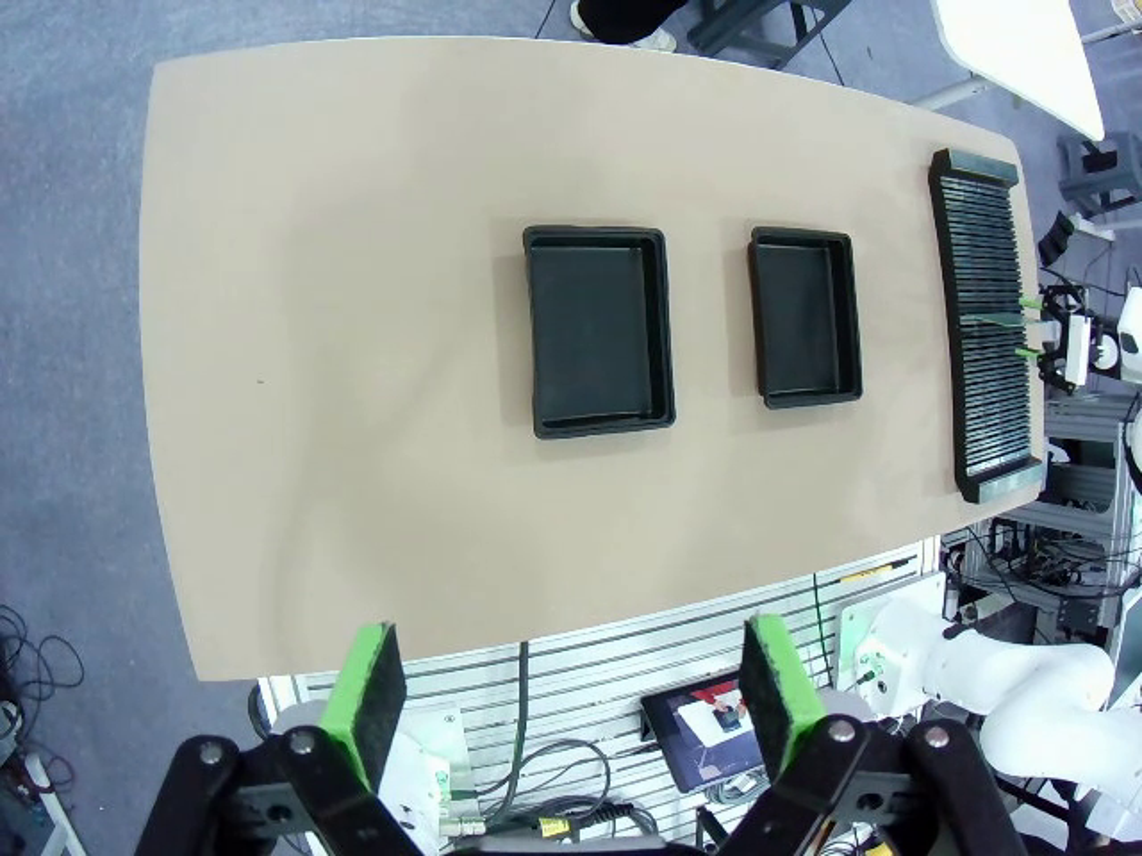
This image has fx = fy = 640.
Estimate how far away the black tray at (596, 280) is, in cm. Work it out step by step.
Actual size: about 18.9 cm
Edge pixels: (593, 229), (605, 432)
Size in pixels = sqrt((605 - 593)^2 + (432 - 229)^2) = 203 px
Distance from the camera = focal length * actual size / size in pixels = 640 * 18.9 / 203 = 59.6 cm
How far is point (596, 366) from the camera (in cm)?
60.9
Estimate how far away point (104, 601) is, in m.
1.209
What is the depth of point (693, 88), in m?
0.613
